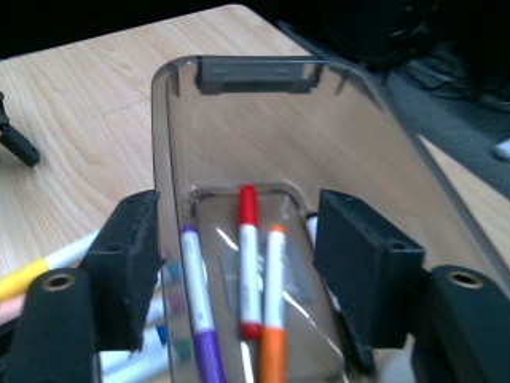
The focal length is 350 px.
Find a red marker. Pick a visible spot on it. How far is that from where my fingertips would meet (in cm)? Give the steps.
Where the fingertips would meet: at (235, 211), depth: about 11.2 cm
Red marker: at (249, 292), depth: about 26.5 cm
Ahead = object depth - fingertip depth = 26.5 - 11.2 = 15.3 cm
Right of the fingertips: about 2.3 cm
Down from the fingertips: about 7.1 cm
Total distance = sqrt(ahead^2 + right^2 + down^2) = sqrt(15.3^2 + 2.3^2 + 7.1^2) = 17.0 cm
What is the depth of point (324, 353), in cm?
25.6
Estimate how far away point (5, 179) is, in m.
0.326
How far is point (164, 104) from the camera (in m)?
0.217
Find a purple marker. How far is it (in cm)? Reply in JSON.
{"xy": [207, 348], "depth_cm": 23.1}
